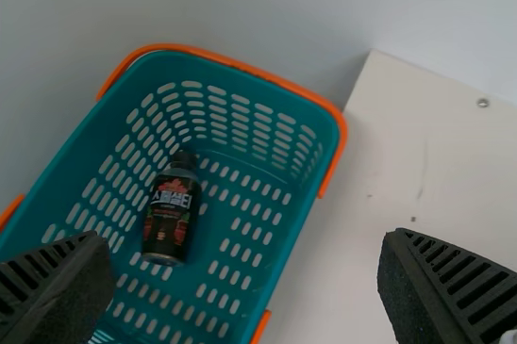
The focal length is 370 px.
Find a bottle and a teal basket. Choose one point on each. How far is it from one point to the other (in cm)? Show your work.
Bottle: at (171, 209), depth ≈ 50.3 cm
Teal basket: at (281, 223), depth ≈ 57.4 cm
Difference in the image plane ≈ 15.4 cm
Depth difference = 57.4 - 50.3 = 7.1 cm
Straight-line distance = √(difference in the image plane² + depth difference²) = √(15.4² + 7.1²) = 17.0 cm
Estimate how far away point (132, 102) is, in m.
0.443
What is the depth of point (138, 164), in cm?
50.2
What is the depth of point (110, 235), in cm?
49.9
